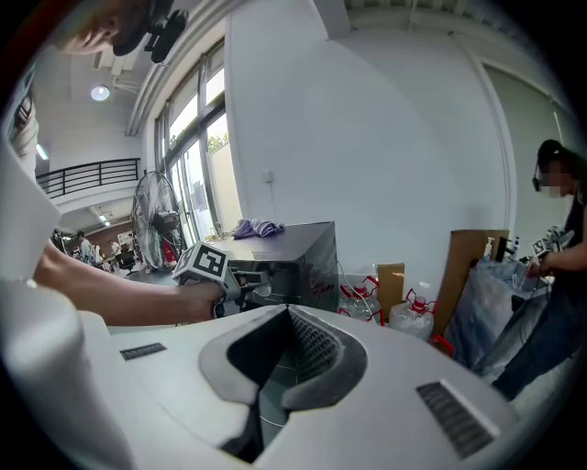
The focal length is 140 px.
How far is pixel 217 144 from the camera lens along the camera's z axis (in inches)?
62.64

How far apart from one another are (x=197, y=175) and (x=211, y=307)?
2469 mm

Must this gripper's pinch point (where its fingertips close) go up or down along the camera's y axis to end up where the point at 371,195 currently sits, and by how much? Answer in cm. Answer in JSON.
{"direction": "up", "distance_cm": 31.0}

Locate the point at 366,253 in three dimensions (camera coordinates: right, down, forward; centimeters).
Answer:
(52.8, 12.8, 91.9)

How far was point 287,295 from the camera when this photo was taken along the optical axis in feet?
1.052

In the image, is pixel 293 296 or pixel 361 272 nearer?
pixel 293 296

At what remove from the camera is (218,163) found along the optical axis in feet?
5.498

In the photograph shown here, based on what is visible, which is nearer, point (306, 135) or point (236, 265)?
point (236, 265)

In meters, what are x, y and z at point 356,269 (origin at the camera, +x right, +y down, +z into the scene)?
(0.485, 0.254, 0.984)

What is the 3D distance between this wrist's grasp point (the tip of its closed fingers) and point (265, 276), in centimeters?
22.4

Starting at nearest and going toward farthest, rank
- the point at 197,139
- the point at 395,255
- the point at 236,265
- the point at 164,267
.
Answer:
the point at 236,265 < the point at 395,255 < the point at 197,139 < the point at 164,267

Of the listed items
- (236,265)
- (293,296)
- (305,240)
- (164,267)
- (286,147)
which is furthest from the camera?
(164,267)

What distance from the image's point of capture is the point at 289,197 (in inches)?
41.57

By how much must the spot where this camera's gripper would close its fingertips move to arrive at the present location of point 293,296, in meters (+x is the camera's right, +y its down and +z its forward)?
(0.010, 0.090, 0.208)

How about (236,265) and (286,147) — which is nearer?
(236,265)

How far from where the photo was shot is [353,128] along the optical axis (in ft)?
2.340

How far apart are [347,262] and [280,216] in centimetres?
65.1

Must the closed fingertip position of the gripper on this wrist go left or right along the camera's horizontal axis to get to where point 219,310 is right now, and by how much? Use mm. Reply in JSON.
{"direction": "left", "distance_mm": 123}

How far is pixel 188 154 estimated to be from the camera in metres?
1.890

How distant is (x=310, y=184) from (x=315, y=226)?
1.400 ft

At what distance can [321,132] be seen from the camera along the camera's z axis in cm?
80.7

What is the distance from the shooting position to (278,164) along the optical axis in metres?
1.011

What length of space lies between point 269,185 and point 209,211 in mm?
1372

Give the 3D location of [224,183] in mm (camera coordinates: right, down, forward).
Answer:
(-934, -724, 1722)

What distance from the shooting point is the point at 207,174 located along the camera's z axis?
177.3 cm

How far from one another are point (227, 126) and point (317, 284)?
5.063 feet

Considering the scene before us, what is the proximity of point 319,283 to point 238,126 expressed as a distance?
1.450m
